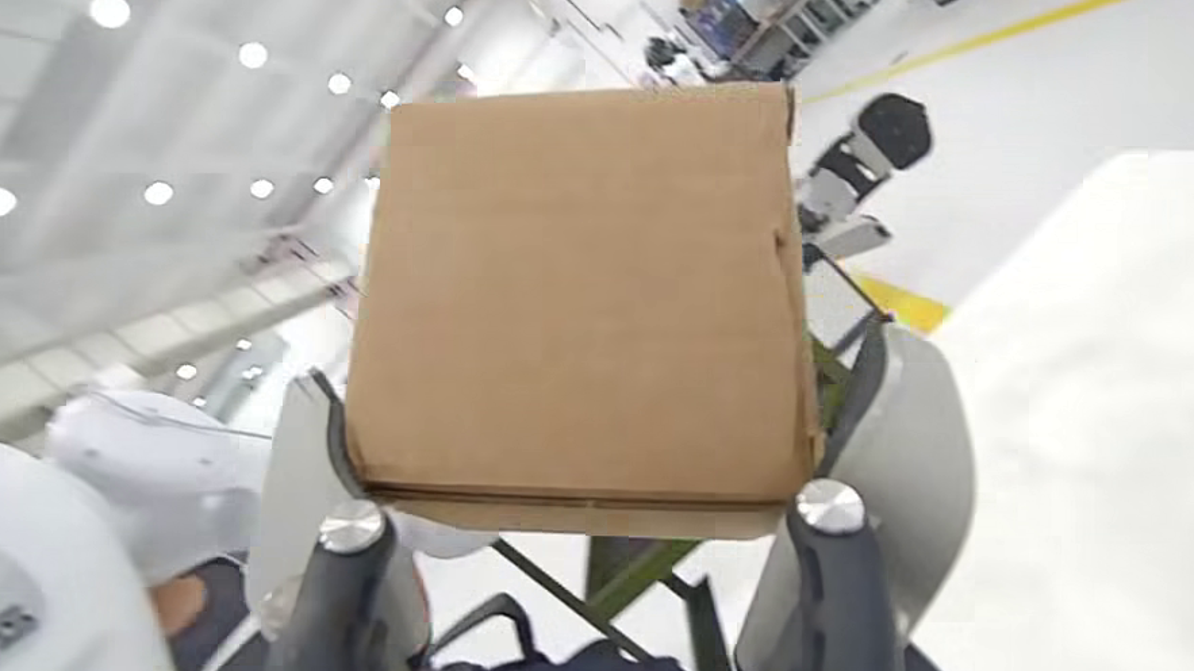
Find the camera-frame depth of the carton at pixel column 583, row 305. Its depth is about 11.1 centimetres.
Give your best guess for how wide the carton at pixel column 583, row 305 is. About 7.8 centimetres.
